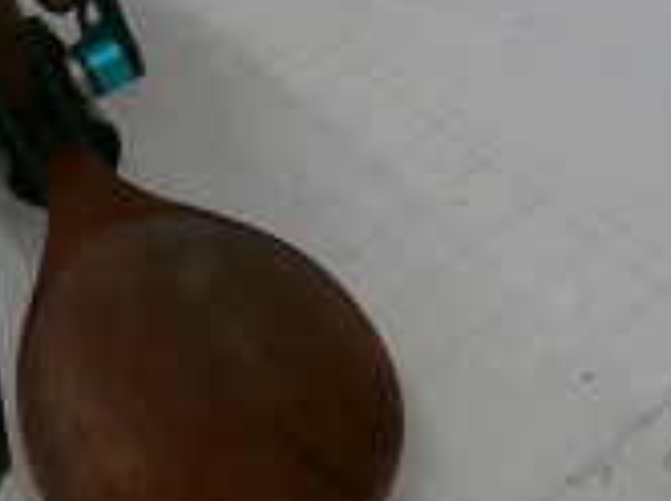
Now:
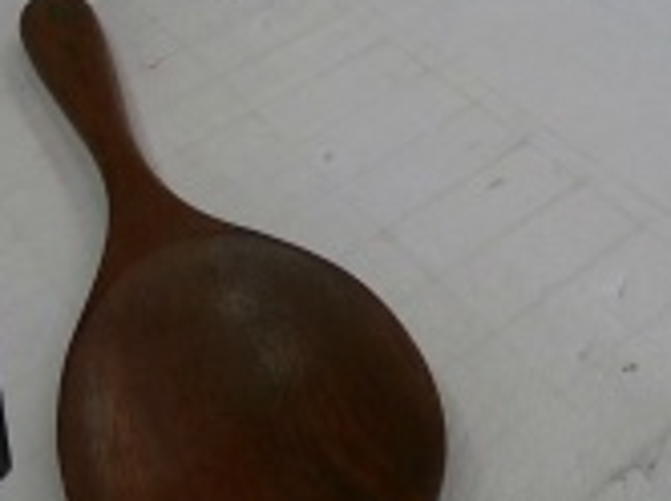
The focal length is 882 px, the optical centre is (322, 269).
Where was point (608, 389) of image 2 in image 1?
[566, 398]
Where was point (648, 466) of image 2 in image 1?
[604, 471]
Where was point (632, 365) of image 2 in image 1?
[589, 375]
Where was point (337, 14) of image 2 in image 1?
[307, 41]
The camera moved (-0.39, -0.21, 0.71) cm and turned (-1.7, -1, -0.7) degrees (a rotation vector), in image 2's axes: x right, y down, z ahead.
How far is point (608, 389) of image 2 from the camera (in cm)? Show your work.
Match in image 1: (566, 398)
Lens distortion: small
Corrected for the turn = (566, 398) rotated by (1.7, 1, 0.7) degrees = (580, 375)
Parallax in x = 580 - 608 = -28 px
Pixels from centre = 580 - 322 = 258 px
Depth = (focal length * move right - pixels from centre * move ahead) / parallax = (882 * (-0.39) - 258 * 0.71) / (-28) = (-343.98 - 183.18) / (-28) = -527.16 / (-28) = 18.8 cm
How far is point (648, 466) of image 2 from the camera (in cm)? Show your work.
Match in image 1: (604, 471)
Lens distortion: small
Corrected for the turn = (604, 471) rotated by (1.7, 1, 0.7) degrees = (617, 448)
Parallax in x = 617 - 648 = -31 px
Pixels from centre = 617 - 322 = 295 px
Depth = (focal length * move right - pixels from centre * move ahead) / parallax = (882 * (-0.39) - 295 * 0.71) / (-31) = (-343.98 - 209.45) / (-31) = -553.43 / (-31) = 17.9 cm
